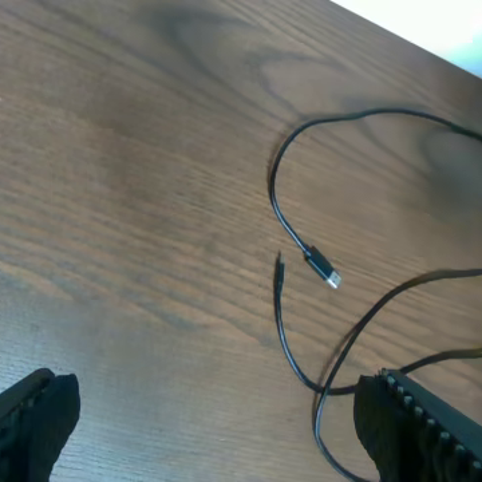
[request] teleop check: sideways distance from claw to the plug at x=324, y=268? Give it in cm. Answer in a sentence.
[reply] With respect to the gripper tips, the lateral displacement of the plug at x=324, y=268 is 9.8 centimeters right.
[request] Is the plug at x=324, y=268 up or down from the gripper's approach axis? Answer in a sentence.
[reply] To aim directly at the plug at x=324, y=268, the end effector must shift, in its own frame, down.
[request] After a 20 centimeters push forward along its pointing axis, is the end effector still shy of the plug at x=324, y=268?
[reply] yep
